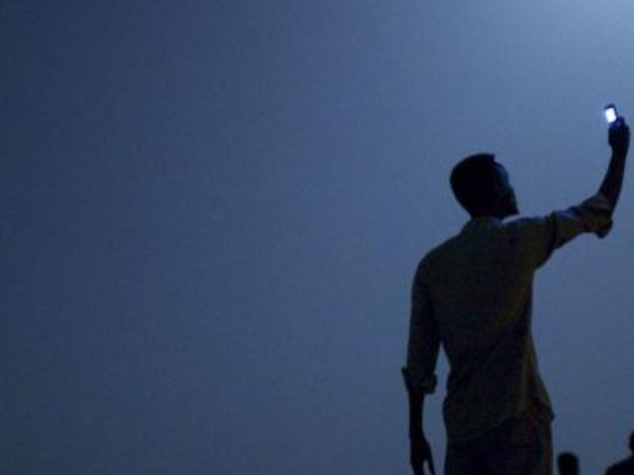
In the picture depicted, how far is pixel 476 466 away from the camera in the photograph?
158 inches

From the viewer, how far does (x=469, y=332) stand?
13.5 feet

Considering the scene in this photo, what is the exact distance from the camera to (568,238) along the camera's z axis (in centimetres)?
407

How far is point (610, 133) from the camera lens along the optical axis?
451 centimetres

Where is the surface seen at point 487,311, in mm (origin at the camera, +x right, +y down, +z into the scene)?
(623, 269, 4058)

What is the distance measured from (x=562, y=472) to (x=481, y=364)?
7.65 metres

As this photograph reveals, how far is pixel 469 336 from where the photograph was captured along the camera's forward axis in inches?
161

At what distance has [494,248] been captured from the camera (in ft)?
13.5

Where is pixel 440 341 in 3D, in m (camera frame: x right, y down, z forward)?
(0.49, 0.41, 4.41)

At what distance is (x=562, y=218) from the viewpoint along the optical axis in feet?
13.4

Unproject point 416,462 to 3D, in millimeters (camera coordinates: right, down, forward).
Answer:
(408, 921, 4554)

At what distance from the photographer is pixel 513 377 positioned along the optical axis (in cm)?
396

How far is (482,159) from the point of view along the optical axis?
445cm
